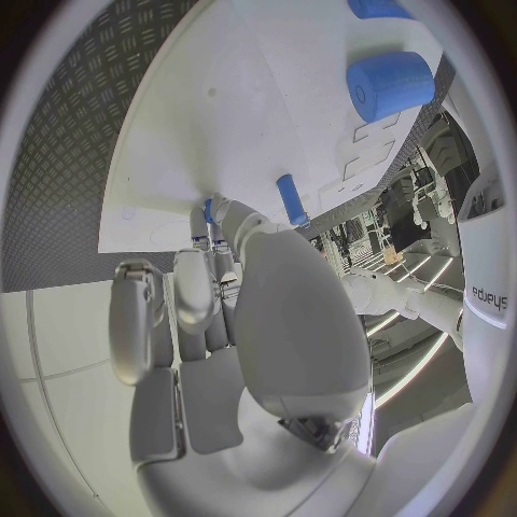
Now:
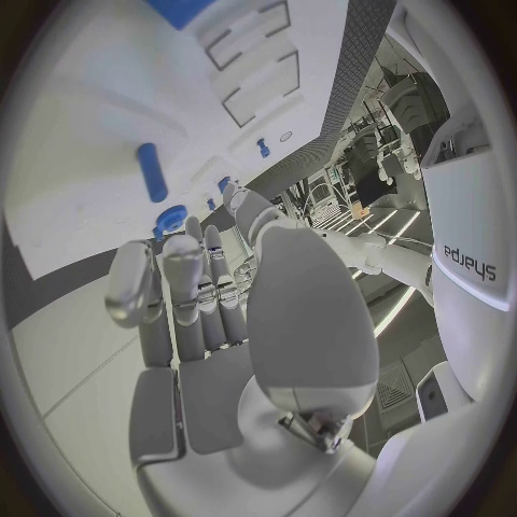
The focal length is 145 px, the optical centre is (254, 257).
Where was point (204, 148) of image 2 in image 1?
[307, 186]
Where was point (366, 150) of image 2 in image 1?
[403, 193]
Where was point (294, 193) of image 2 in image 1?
[336, 232]
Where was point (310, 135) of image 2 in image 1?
[371, 186]
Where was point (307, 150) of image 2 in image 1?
[363, 197]
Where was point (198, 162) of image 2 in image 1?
hidden
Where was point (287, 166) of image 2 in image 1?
[343, 209]
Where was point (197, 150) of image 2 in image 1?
[302, 187]
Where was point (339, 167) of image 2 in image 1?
[374, 208]
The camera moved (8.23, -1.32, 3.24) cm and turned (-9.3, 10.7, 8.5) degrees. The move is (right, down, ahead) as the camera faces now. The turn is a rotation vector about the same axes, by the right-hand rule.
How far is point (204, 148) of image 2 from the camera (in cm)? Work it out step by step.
In image 1: (307, 186)
Lens distortion: too large to triangulate
Estimated depth ≈ 14.3 cm
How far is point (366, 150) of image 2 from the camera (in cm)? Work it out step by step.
In image 1: (403, 193)
Lens distortion: too large to triangulate
Estimated depth ≈ 147.2 cm
